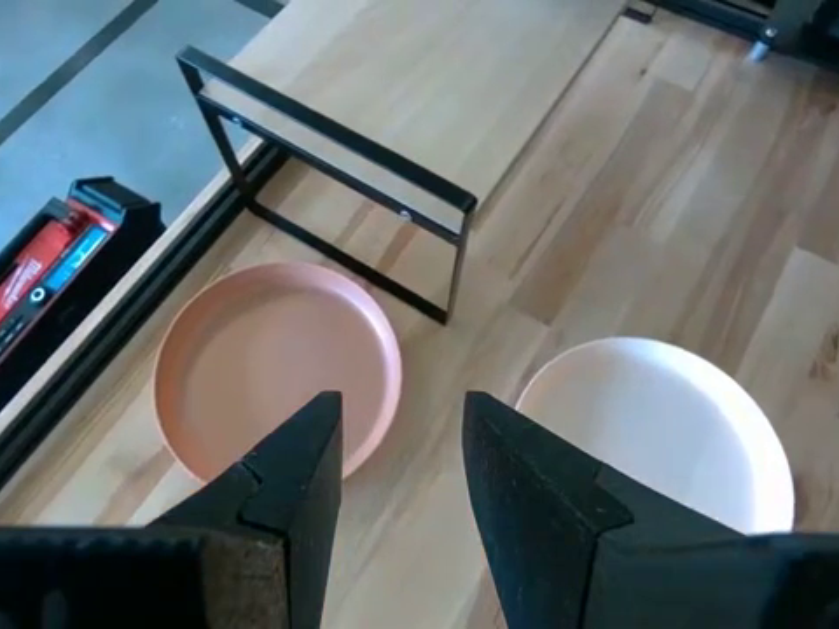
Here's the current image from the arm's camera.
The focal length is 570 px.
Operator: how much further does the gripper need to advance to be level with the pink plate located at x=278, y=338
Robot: 0.323m
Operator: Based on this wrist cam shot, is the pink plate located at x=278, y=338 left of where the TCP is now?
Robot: yes
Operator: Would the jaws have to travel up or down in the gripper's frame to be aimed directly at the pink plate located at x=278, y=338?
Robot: down
